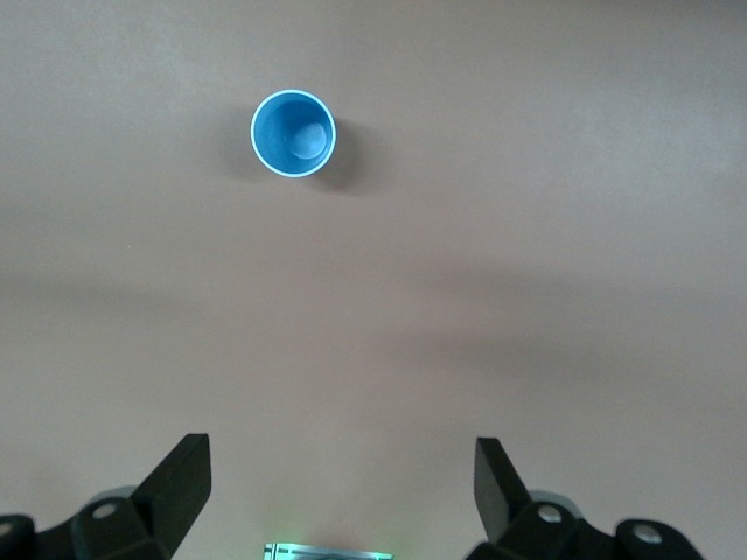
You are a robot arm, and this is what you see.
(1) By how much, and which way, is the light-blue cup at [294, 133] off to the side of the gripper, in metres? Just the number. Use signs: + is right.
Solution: -0.080
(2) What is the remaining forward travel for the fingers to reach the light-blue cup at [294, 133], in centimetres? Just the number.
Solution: 37.9
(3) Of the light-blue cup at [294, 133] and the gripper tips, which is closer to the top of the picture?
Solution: the light-blue cup at [294, 133]
